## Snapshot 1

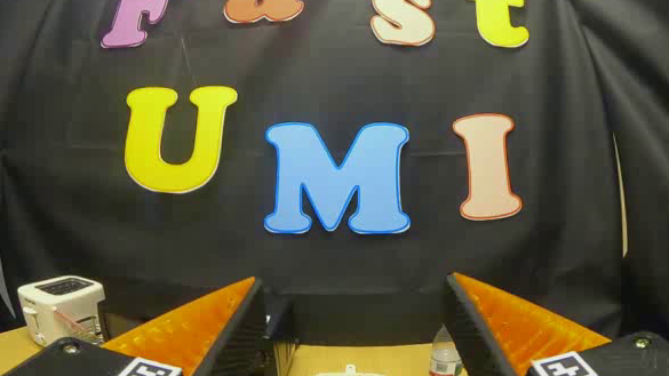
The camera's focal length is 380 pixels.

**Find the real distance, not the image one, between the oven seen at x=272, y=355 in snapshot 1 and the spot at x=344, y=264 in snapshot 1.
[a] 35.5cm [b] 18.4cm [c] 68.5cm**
[a]

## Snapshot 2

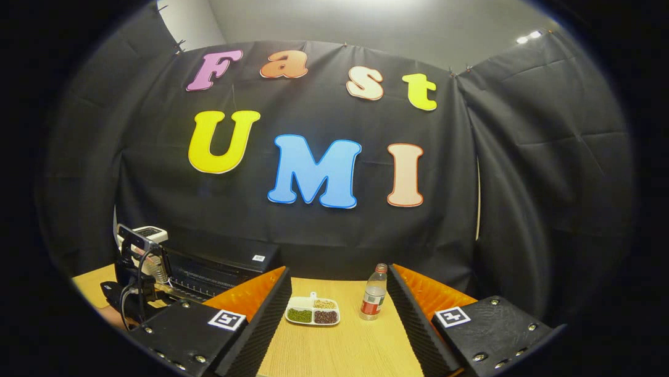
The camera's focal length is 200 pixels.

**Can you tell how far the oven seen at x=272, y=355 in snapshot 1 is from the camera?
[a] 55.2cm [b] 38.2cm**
[a]

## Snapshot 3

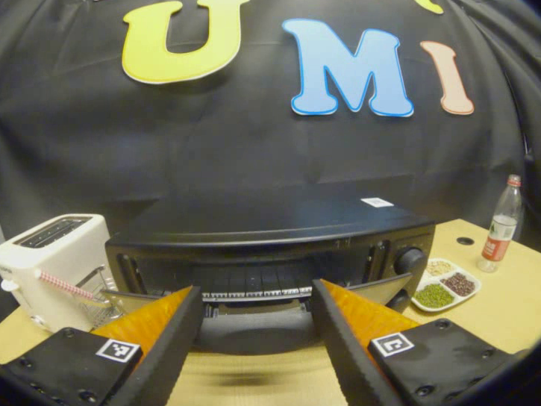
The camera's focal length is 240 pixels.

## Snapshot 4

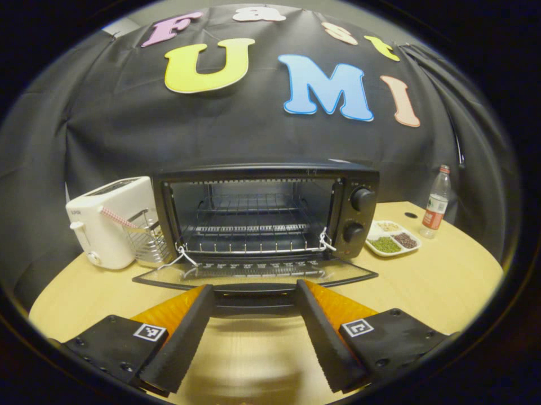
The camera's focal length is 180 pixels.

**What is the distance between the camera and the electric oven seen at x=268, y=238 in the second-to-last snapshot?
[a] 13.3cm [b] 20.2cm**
[b]

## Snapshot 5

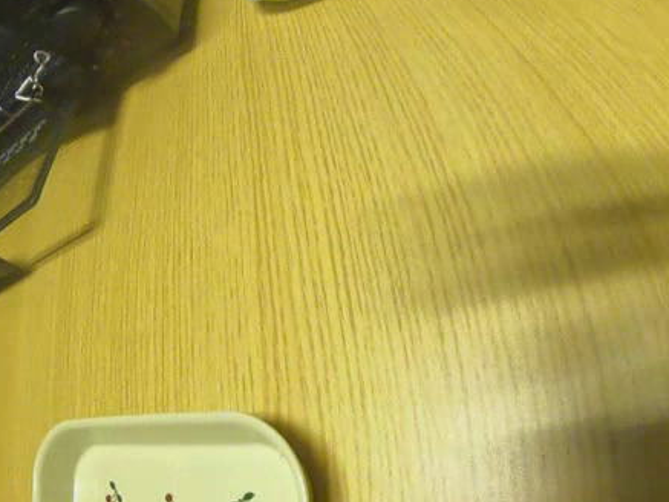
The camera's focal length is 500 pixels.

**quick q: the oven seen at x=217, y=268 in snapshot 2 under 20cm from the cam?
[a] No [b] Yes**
[a]

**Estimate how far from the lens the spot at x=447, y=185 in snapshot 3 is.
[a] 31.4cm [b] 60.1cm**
[b]

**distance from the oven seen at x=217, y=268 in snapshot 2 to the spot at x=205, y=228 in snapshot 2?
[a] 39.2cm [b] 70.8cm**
[a]

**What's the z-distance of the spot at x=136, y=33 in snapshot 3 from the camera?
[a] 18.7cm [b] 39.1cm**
[b]

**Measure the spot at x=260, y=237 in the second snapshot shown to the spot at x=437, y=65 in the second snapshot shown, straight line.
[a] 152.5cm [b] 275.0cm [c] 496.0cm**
[a]

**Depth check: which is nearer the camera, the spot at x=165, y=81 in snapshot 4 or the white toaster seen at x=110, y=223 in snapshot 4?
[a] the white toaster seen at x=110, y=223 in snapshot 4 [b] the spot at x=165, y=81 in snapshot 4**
[a]

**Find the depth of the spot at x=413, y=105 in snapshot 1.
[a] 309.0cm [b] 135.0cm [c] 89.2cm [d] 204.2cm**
[c]

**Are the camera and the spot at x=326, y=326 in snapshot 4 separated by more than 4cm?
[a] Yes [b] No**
[a]

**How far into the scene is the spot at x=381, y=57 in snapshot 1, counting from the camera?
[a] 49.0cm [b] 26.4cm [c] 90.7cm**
[c]

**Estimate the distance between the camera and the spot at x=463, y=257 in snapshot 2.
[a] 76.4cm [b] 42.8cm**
[a]

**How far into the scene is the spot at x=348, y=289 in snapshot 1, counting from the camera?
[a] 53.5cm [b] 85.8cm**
[b]

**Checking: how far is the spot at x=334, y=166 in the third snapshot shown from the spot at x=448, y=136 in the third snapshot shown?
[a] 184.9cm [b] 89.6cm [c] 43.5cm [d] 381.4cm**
[c]

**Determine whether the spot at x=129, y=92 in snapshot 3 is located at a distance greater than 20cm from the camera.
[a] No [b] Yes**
[b]

